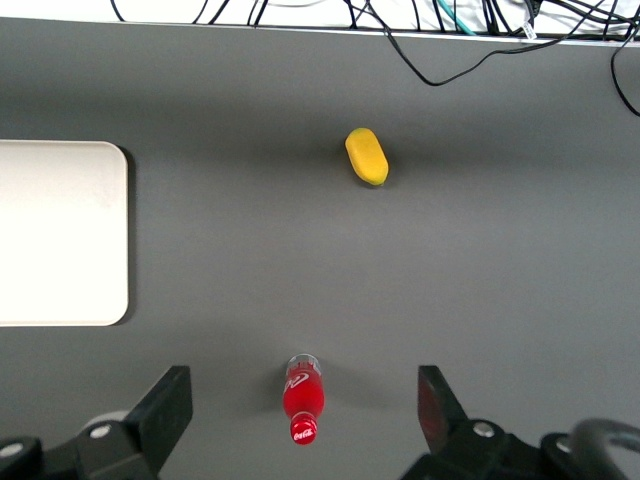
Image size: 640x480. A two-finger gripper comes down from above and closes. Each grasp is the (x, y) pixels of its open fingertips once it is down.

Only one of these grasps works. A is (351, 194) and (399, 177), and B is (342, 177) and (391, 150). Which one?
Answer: B

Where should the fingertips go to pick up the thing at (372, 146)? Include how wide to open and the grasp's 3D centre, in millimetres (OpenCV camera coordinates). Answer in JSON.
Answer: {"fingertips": [[344, 171], [386, 153]], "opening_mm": 67, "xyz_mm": [60, -115, 565]}

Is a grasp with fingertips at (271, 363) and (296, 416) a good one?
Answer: No

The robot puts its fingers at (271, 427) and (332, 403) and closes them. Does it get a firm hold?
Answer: Yes

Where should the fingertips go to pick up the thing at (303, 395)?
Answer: [[281, 414], [325, 412]]

